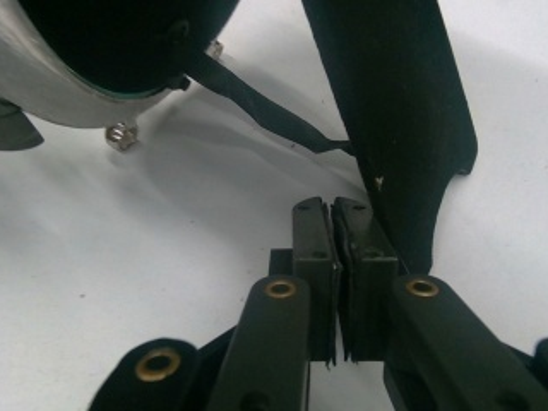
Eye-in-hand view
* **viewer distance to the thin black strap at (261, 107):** 0.151 meters.
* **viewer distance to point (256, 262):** 0.118 meters.
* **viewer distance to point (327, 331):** 0.073 meters.
